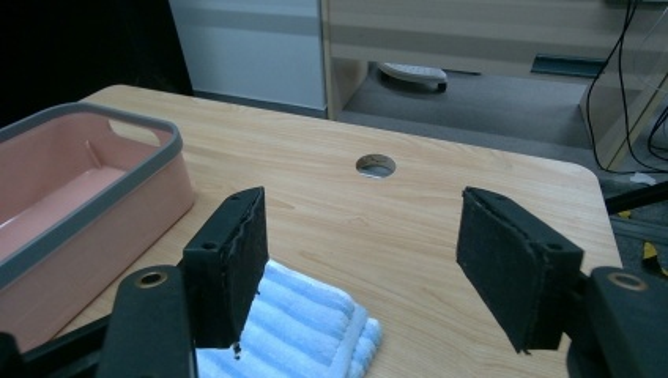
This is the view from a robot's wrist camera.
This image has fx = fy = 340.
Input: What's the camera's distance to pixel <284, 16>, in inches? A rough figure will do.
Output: 54 inches
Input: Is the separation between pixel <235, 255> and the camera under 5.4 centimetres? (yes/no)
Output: no
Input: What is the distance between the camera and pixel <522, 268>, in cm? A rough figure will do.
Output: 7 centimetres
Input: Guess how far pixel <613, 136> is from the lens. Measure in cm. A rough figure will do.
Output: 126 centimetres
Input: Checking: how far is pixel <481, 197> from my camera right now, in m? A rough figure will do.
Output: 0.09 metres
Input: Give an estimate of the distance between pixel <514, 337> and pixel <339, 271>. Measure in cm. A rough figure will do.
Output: 24 centimetres
